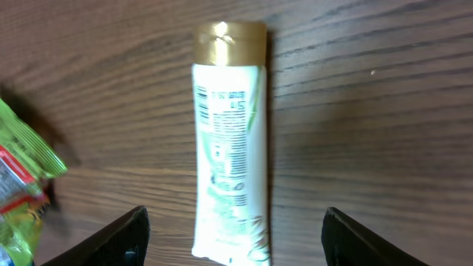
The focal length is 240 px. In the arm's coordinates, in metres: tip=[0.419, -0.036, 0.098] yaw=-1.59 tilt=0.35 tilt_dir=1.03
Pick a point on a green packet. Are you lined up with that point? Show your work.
Green packet: at (32, 163)
Spot straight below the gripper: (274, 144)
Offset right in the picture ≈ -0.237 m
Offset up in the picture ≈ -0.035 m
Picture right, in the arm's axes = (cos(yaw), sin(yaw)) = (cos(-1.59), sin(-1.59)) = (-0.019, -1.000)
Picture up, in the arm's axes = (-sin(yaw), cos(yaw)) = (1.000, -0.019)
Move = offset right × picture right + offset up × picture up = -0.237 × (-0.019, -1.000) + (-0.035) × (1.000, -0.019) = (-0.030, 0.238) m
Goal = tip + move = (0.419, -0.036) + (-0.030, 0.238) = (0.389, 0.202) m
Length of the move = √((-0.030)² + 0.238²) = 0.240 m
Lined up (within 0.02 m)? 0.240 ≥ 0.02, so no
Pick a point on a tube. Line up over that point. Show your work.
Tube: at (229, 70)
Spot straight below the gripper: (274, 144)
Offset right in the picture ≈ -0.024 m
Offset up in the picture ≈ 0.057 m
Picture right, in the arm's axes = (cos(yaw), sin(yaw)) = (cos(-1.59), sin(-1.59)) = (-0.019, -1.000)
Picture up, in the arm's axes = (-sin(yaw), cos(yaw)) = (1.000, -0.019)
Move = offset right × picture right + offset up × picture up = -0.024 × (-0.019, -1.000) + 0.057 × (1.000, -0.019) = (0.057, 0.023) m
Goal = tip + move = (0.419, -0.036) + (0.057, 0.023) = (0.476, -0.013) m
Length of the move = √(0.057² + 0.023²) = 0.061 m
Already lined up (within 0.02 m)? 0.061 ≥ 0.02, so no
